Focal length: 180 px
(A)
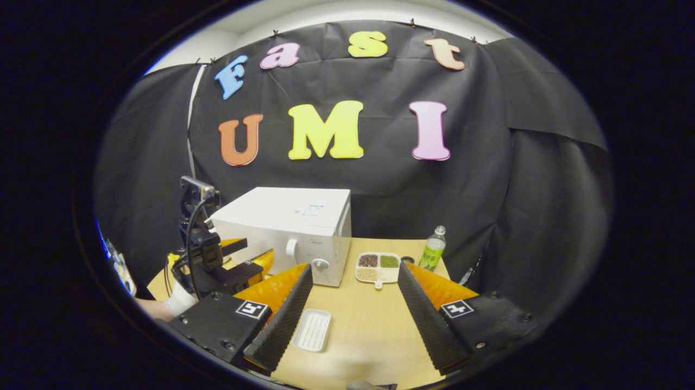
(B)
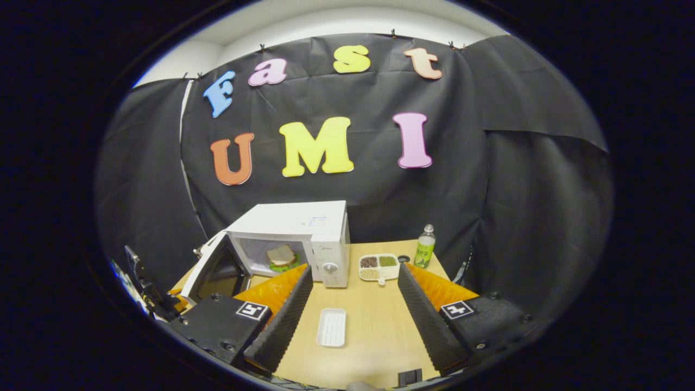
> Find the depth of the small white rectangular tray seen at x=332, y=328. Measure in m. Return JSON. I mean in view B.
{"value_m": 0.35}
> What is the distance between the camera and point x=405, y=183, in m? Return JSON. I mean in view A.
{"value_m": 0.75}
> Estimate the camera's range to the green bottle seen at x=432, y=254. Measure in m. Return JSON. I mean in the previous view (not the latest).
{"value_m": 0.46}
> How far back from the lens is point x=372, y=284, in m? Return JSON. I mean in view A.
{"value_m": 0.49}
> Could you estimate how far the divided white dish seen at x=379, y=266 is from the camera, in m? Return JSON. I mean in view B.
{"value_m": 0.63}
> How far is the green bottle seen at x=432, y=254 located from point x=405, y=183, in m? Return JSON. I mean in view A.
{"value_m": 0.40}
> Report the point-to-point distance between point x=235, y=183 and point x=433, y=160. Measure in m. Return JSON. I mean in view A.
{"value_m": 1.07}
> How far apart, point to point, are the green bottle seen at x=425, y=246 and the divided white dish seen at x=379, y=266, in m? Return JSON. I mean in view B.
{"value_m": 0.20}
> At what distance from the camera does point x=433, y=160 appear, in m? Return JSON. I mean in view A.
{"value_m": 0.69}
